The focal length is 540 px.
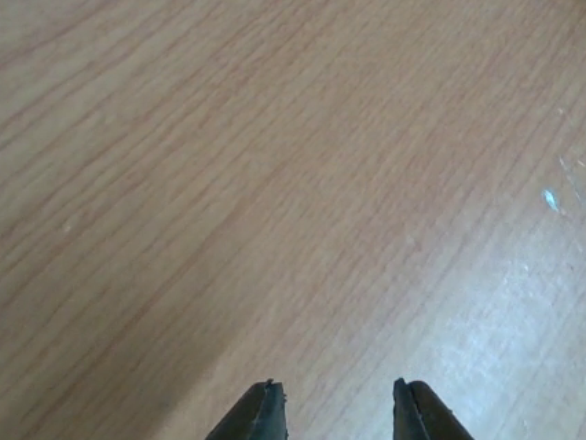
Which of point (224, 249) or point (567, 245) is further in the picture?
point (567, 245)

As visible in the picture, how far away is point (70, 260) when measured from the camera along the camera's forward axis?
4.49 inches

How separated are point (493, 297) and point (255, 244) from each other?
7.1 cm

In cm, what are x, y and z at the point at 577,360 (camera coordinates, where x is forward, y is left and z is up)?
(15.7, -8.6, -4.3)

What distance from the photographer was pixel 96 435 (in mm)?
112

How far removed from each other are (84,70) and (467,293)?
0.360 ft

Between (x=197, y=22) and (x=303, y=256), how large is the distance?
0.06 m

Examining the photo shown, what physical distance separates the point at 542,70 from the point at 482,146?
3.6 centimetres

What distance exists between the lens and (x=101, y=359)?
0.374 ft

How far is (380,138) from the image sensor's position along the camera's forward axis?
141 millimetres

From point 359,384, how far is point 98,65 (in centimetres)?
9.6

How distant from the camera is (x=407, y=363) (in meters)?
0.14

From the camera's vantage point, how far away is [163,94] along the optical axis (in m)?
0.12

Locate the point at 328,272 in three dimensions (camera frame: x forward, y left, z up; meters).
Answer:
(0.133, -0.009, -0.013)

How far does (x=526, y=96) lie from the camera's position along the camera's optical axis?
160 millimetres

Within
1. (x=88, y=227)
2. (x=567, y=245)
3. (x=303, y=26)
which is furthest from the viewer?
(x=567, y=245)

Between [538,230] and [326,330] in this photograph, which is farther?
[538,230]

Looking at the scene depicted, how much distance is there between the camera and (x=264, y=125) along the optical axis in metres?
0.13

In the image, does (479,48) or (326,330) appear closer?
(326,330)

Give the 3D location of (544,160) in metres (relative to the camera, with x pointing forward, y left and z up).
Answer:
(0.160, -0.077, 0.018)

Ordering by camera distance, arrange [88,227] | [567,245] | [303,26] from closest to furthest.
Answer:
[88,227]
[303,26]
[567,245]

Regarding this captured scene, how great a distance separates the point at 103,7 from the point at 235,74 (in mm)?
32

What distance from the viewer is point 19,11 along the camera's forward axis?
0.379ft
